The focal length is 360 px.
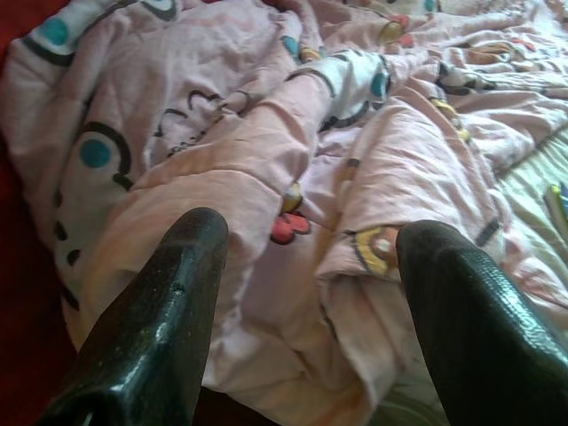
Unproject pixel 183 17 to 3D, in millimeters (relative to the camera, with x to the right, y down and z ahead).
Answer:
(-106, -213, 387)

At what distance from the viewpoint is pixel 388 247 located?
254mm

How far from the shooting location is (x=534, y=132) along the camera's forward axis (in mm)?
481

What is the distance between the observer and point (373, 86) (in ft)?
1.510

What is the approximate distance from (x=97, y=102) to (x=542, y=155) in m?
0.569

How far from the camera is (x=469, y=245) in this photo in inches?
3.06

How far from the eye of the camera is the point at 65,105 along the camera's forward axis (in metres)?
0.333

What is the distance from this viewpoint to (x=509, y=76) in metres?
0.528

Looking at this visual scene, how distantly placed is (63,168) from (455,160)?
391 mm

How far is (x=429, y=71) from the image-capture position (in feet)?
1.454

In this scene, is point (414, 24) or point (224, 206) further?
point (414, 24)

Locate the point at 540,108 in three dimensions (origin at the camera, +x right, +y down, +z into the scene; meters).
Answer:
(0.366, -0.144, 0.488)

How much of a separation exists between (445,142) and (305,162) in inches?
6.99

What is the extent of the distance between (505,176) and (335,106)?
0.252 metres

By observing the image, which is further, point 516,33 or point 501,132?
point 516,33

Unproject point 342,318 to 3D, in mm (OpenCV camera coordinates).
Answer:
(45, 79, 263)

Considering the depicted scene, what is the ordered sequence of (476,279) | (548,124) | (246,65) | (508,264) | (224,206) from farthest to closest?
(548,124), (246,65), (508,264), (224,206), (476,279)

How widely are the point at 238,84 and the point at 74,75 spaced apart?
0.159m

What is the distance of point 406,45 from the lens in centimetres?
61.0

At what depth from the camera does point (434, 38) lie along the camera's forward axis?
0.643 m

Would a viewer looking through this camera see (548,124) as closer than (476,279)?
No

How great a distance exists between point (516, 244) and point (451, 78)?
0.255 m

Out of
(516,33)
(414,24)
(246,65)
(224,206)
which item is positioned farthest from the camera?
(516,33)
